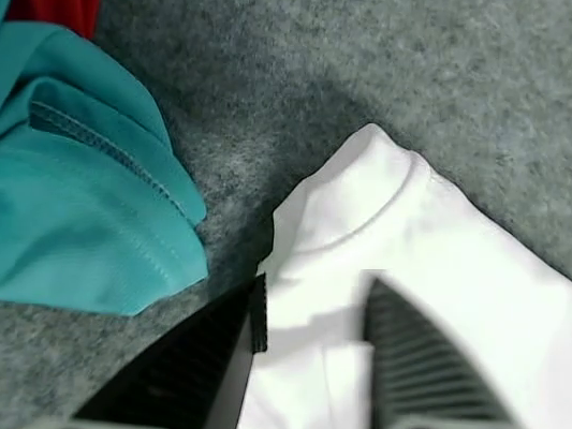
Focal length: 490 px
What's the depth to pixel <331, 201>? [cm]
=> 15.6 cm
Estimate depth: pixel <5, 394>. [cm]
=> 16.1 cm
the teal shirt at <66, 207> vs pixel <243, 122>, which is further away
=> pixel <243, 122>
Estimate the distance between the camera and pixel <56, 69>. [cm]
=> 14.1 cm
How far does pixel <146, 235> lie from the point of view of this shot? [cm]
=> 14.2 cm
Camera-to-pixel <71, 62> range? [cm]
=> 14.2 cm
How far is pixel <165, 254> from where the picture was taken? [cm]
=> 14.3 cm
Distance from the teal shirt at <66, 207> to pixel <56, 69>? [cm]
=> 4.0 cm
